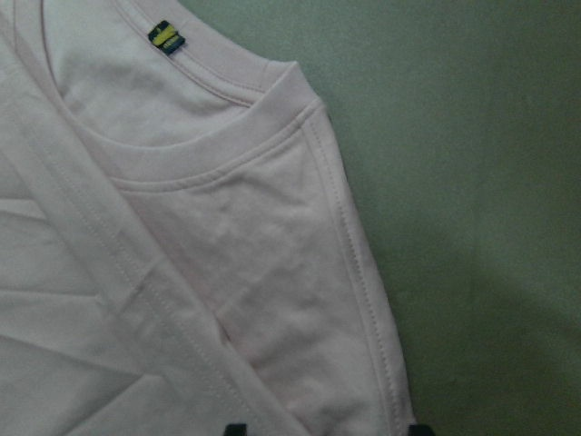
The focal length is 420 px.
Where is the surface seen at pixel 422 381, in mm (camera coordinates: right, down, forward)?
(48, 60, 154)

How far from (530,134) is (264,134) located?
105 millimetres

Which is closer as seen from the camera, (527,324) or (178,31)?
(527,324)

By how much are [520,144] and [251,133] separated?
0.107 meters

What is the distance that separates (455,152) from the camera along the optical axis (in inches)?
6.46

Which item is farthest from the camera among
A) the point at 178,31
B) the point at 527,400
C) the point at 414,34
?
the point at 178,31

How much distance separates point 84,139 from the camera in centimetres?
19.7

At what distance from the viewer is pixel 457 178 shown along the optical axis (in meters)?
0.162

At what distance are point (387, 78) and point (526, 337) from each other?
4.42 inches

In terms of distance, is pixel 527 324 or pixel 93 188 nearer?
pixel 527 324

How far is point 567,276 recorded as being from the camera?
0.150m

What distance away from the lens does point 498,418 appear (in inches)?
5.79

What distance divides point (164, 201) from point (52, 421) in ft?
0.343

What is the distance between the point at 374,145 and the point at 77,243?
0.449 ft

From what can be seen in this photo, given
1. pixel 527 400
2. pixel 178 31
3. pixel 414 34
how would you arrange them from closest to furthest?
pixel 527 400 → pixel 414 34 → pixel 178 31

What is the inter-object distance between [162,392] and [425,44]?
0.179m

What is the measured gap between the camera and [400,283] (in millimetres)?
160

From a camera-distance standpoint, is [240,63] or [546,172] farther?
[240,63]

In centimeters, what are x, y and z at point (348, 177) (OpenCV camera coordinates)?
(2.3, -1.6, 17.1)

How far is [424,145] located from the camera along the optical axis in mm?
167

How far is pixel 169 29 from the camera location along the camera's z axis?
0.197 m

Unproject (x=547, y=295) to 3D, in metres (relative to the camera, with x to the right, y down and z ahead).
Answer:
(0.092, 0.028, 0.150)

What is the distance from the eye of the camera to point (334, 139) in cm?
17.4
